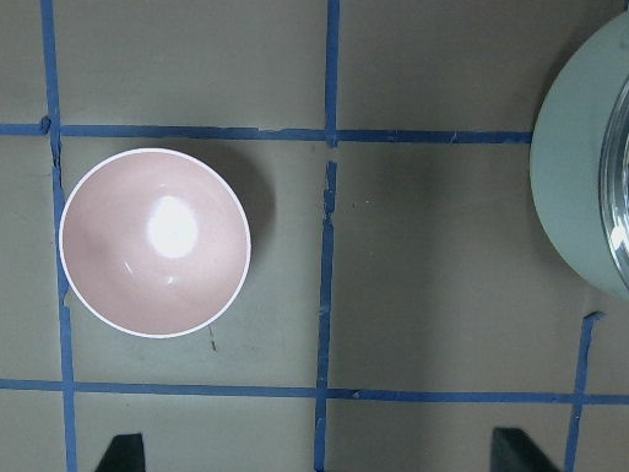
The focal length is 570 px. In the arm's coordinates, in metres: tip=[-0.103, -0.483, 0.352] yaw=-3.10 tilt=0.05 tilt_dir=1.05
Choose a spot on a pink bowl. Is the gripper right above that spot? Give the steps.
Pink bowl: pixel (156, 232)
Spot straight below the gripper: (294, 247)
Offset right in the image ≈ -0.125 m
Offset up in the image ≈ 0.014 m
Image right, in the arm's axes = (cos(yaw), sin(yaw)) = (cos(-3.10), sin(-3.10)) = (-0.999, -0.042)
Image up, in the arm's axes = (-sin(yaw), cos(yaw)) = (0.042, -0.999)
Move = offset right * image right + offset up * image up = -0.125 * (-0.999, -0.042) + 0.014 * (0.042, -0.999) = (0.125, -0.009) m
Target = tip + move = (-0.103, -0.483) + (0.125, -0.009) = (0.022, -0.492) m
Distance to move = sqrt(0.125^2 + (-0.009)^2) = 0.125 m
Lined up (within 0.02 m)? 0.125 >= 0.02, so no
